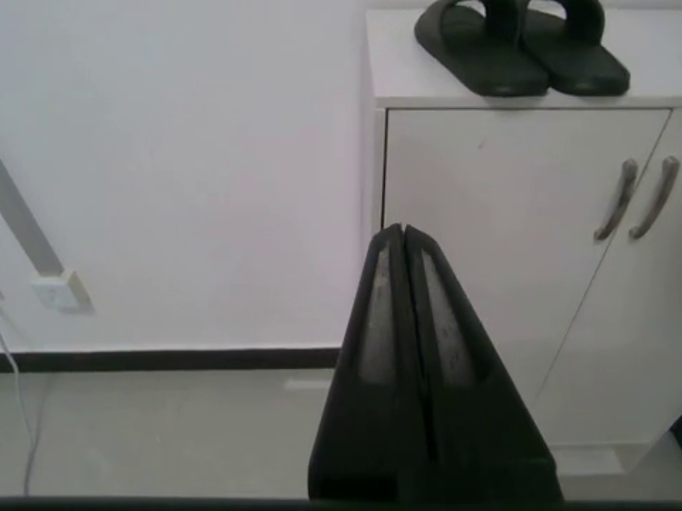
1. Estimate the distance that separates the spot at pixel (229, 410) and the spot at pixel (192, 63). (Unit: millimeters) A rough figure will do. Answer in JSON.
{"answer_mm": 599}
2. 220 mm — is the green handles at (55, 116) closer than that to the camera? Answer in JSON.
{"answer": null}
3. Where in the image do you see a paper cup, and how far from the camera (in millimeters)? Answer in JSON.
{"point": null, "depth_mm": null}
